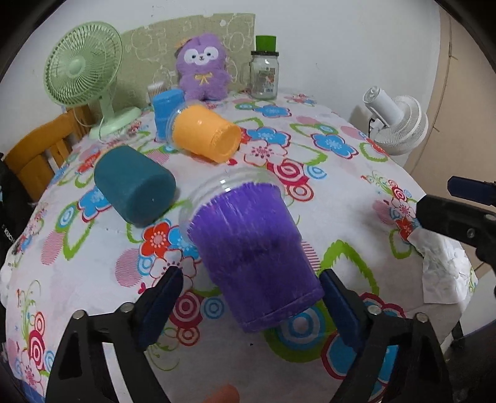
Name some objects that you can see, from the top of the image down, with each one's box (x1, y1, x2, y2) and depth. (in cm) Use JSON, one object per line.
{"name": "purple plush toy", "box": [176, 33, 231, 100], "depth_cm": 36.1}
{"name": "glass jar", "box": [249, 51, 279, 100], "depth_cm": 36.7}
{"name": "blue cup", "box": [152, 89, 184, 142], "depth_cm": 23.3}
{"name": "orange cup", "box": [166, 101, 242, 163], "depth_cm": 20.6}

